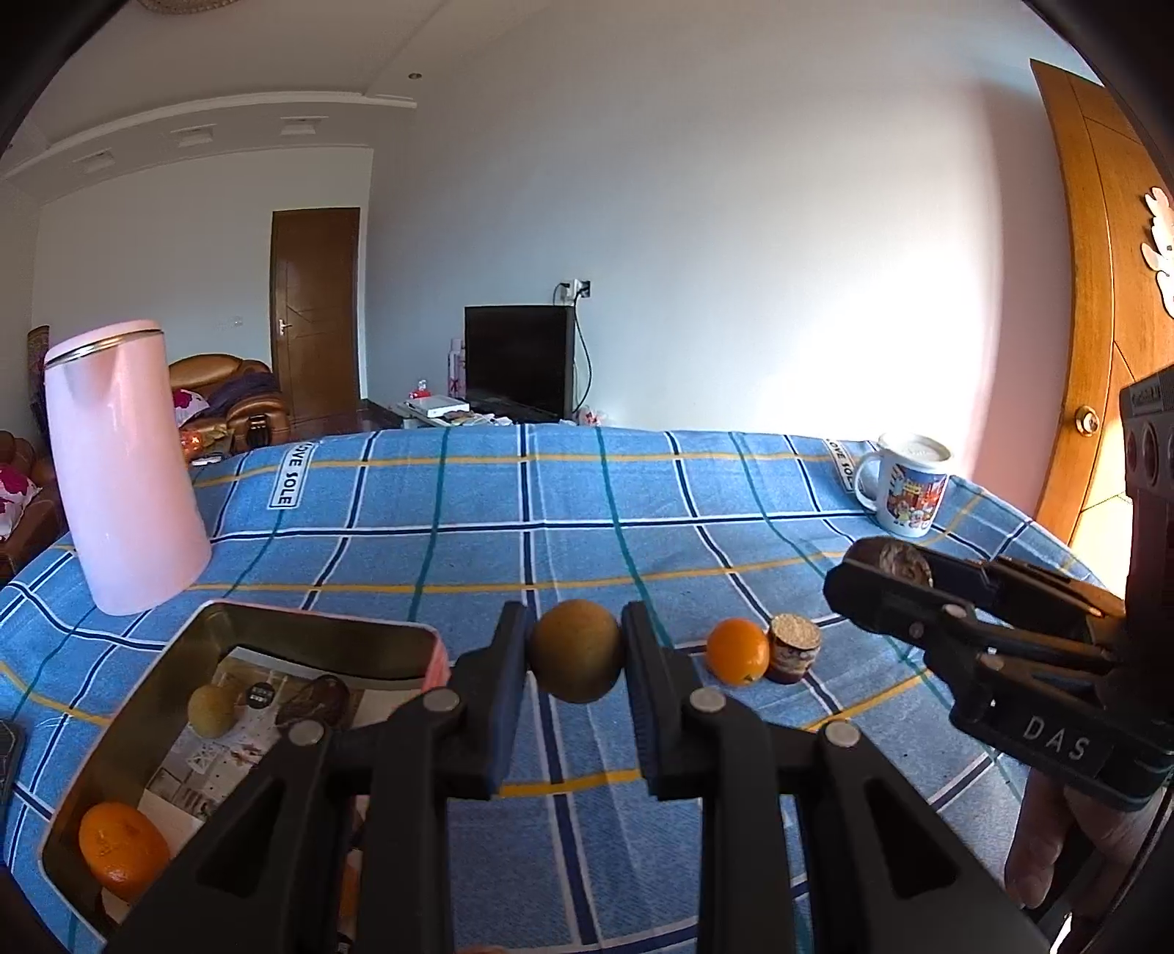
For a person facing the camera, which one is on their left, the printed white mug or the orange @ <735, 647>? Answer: the printed white mug
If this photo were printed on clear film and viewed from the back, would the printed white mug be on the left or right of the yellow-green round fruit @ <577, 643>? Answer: left
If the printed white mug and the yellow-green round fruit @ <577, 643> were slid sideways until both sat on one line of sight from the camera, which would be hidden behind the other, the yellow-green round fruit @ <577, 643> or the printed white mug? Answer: the printed white mug
